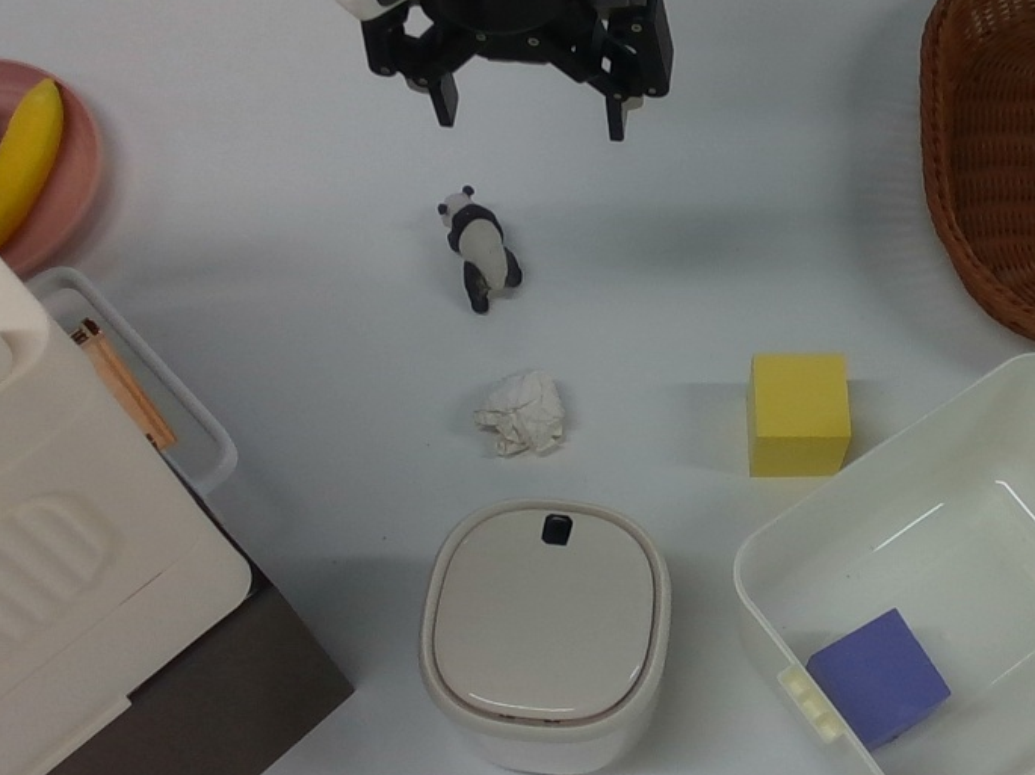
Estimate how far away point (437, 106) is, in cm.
71.2
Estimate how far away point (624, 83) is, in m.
0.680
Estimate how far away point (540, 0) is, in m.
0.596
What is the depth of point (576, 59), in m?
0.655
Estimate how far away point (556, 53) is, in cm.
65.0
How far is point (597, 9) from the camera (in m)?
0.636
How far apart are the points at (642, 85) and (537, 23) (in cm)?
8.1
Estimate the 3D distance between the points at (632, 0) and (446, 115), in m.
0.138
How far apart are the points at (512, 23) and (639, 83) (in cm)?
9.6
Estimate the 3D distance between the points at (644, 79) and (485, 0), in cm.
10.6
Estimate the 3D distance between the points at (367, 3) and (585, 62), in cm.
14.6
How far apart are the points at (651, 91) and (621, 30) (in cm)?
4.0
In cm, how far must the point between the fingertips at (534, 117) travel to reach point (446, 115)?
4.7
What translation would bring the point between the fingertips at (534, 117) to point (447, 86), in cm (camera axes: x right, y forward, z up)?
-4.4, -1.5, 1.3
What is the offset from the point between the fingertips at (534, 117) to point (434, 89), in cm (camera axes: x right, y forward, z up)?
-4.8, -3.2, 0.7
